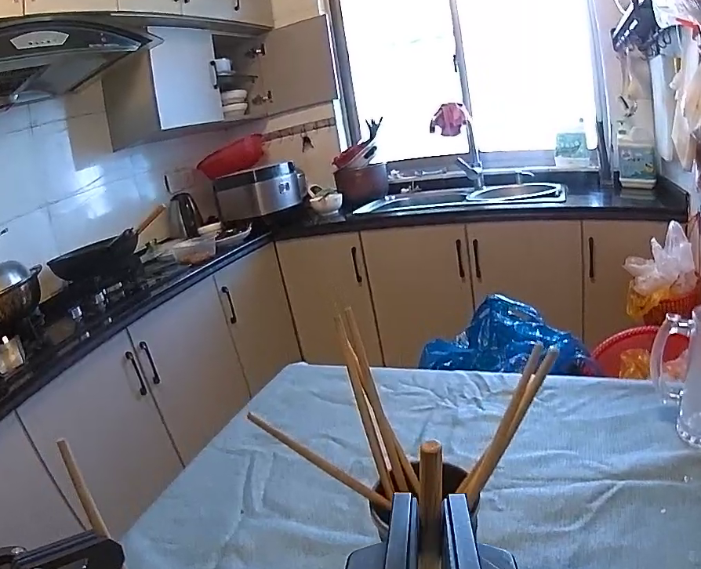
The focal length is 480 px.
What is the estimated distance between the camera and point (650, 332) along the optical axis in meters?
0.88

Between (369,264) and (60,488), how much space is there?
3.965ft

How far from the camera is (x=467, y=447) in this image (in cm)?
51.0

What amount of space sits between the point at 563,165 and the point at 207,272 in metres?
1.43

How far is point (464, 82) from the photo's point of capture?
1926 millimetres

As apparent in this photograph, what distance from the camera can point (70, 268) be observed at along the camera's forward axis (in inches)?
52.93

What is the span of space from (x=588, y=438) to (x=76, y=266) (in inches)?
56.92

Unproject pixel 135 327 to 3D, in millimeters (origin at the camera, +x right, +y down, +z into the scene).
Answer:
(-584, 91, 1212)

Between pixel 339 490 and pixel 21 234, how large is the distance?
1484 millimetres

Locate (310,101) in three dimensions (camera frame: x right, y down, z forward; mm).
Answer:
(-204, -865, 2150)

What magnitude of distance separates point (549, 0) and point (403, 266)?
1.34m

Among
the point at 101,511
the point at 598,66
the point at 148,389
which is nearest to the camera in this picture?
the point at 101,511

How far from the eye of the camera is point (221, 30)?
6.139 ft

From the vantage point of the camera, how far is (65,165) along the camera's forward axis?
5.055 feet

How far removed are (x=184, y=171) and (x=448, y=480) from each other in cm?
207.6

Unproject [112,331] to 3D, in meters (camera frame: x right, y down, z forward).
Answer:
(-0.620, 0.094, 1.139)

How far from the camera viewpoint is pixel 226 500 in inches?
19.71

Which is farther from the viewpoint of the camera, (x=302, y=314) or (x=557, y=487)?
(x=302, y=314)

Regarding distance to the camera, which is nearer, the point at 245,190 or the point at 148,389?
the point at 148,389

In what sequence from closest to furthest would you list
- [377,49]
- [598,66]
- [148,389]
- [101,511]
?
[101,511]
[148,389]
[598,66]
[377,49]

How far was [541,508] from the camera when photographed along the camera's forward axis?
397mm

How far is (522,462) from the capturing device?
46.6cm

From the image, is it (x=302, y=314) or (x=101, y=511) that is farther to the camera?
(x=302, y=314)
